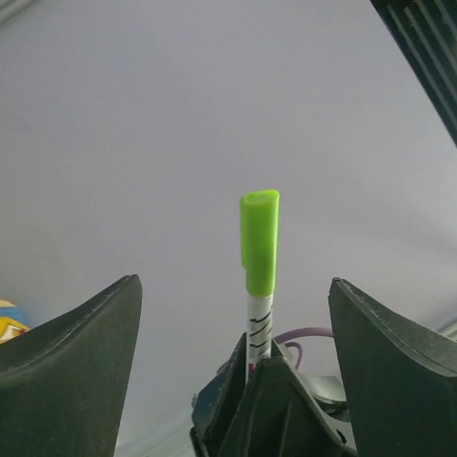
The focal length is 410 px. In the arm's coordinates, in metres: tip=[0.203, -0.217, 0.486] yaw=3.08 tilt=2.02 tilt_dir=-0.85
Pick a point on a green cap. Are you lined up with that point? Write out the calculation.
Green cap: at (259, 202)
Spot straight below the gripper: (236, 284)
Error right in the picture ≈ -0.019 m (as if seen from straight overhead; perspective puts the point's pixel right of the landing spot)
Error up in the picture ≈ -0.021 m (as if seen from straight overhead; perspective puts the point's pixel above the landing spot)
Picture right, in the arm's axes = (cos(yaw), sin(yaw)) = (cos(3.08), sin(3.08)) = (-0.998, 0.062)
Picture up, in the arm's axes = (-sin(yaw), cos(yaw)) = (-0.062, -0.998)
Move = error right × picture right + error up × picture up = -0.019 × (-0.998, 0.062) + (-0.021) × (-0.062, -0.998) = (0.020, 0.020) m
New position = tip + move = (0.203, -0.217) + (0.020, 0.020) = (0.223, -0.197) m
Distance to move = √(0.020² + 0.020²) = 0.028 m
Lined up (within 0.02 m)? 0.028 ≥ 0.02, so no
